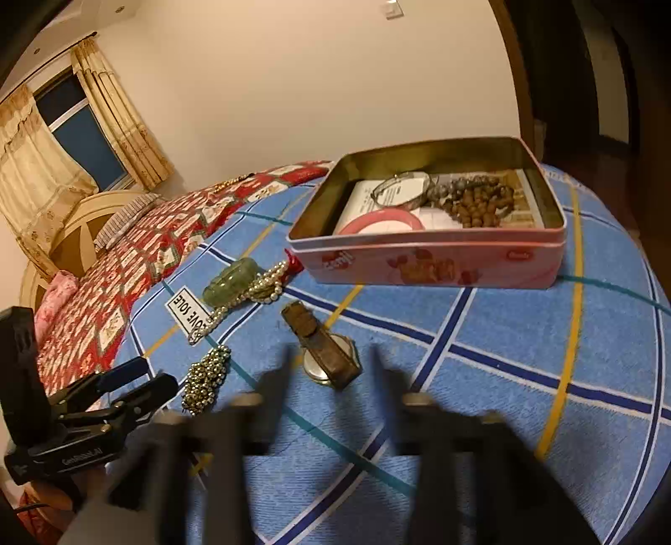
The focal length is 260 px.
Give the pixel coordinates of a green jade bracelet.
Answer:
[231, 281]

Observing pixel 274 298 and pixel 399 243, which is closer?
pixel 399 243

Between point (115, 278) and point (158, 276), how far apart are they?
0.454 metres

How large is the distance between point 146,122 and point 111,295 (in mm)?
2014

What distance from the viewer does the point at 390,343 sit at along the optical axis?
15.0 cm

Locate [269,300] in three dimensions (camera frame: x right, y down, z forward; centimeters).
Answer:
(-5.1, 1.2, 22.2)

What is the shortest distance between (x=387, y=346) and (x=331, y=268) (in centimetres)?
7.5

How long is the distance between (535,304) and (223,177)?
2507 mm

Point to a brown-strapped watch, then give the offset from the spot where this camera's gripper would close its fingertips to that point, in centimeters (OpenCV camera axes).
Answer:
(327, 352), offset (-0.1, 0.3, 2.1)

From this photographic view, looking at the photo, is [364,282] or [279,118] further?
[279,118]

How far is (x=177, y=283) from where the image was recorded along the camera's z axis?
292 millimetres

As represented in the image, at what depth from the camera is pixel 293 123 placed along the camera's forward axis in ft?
4.387

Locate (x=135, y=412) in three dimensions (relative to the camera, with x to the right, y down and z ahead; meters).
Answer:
(-0.117, 0.076, 0.110)

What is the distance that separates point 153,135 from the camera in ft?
5.137

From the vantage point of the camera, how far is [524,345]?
0.110m

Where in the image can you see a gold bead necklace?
(206, 377)

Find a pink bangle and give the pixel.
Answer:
(382, 222)

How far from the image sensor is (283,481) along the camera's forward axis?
0.110 m

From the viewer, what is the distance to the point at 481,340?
0.125 metres

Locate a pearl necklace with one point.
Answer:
(252,293)

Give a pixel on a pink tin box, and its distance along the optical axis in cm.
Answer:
[428,260], 15.0 cm

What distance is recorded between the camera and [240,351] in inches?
7.59
